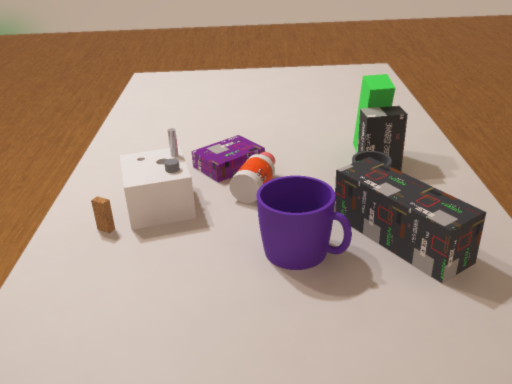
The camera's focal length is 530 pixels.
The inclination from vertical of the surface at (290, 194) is 3°.
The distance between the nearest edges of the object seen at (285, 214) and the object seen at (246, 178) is 8cm.
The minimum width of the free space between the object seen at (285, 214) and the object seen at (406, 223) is 5cm.
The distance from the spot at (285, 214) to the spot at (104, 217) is 28cm.
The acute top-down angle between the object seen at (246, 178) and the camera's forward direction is 22°.
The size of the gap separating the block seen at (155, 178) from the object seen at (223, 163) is 4cm.
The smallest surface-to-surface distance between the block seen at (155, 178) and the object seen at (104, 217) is 2cm.
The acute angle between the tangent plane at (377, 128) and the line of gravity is 0°.
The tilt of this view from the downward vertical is 60°.
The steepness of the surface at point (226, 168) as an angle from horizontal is 89°.
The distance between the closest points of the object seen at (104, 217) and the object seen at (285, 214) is 22cm.
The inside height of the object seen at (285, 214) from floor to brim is 8cm.
